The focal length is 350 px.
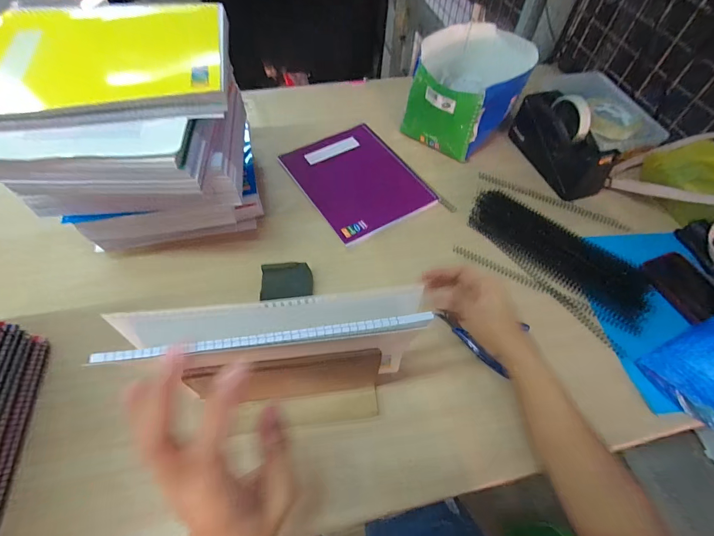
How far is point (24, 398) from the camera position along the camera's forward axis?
429 millimetres

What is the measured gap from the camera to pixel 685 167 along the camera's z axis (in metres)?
0.603

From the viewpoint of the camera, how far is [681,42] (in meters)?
0.713

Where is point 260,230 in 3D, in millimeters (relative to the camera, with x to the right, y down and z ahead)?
(-169, -66, 610)

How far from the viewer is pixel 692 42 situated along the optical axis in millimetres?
695

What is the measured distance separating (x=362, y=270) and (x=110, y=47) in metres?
0.446

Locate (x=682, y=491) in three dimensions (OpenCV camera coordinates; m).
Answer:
(0.743, 0.509, 0.796)

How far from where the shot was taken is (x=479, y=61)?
2.592 feet

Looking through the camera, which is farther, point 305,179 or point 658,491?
point 658,491

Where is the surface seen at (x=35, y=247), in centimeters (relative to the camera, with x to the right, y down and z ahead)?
(-53.1, -3.4, 57.7)

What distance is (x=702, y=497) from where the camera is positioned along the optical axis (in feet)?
2.528

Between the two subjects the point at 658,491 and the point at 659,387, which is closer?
the point at 659,387

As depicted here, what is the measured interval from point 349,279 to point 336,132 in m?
0.410

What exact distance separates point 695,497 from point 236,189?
114.8cm

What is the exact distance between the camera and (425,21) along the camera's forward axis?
5.853 feet

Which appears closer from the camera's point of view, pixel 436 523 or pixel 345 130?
pixel 436 523

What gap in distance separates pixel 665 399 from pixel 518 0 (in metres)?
1.150

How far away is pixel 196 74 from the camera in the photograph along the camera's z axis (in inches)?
15.38

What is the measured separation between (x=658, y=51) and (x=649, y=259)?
507 millimetres

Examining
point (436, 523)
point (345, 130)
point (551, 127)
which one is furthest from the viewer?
point (345, 130)

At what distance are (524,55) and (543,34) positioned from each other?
0.371 m

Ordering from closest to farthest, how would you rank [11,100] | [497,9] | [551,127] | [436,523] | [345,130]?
[11,100] → [436,523] → [551,127] → [345,130] → [497,9]

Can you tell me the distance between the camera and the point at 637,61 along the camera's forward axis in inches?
31.90
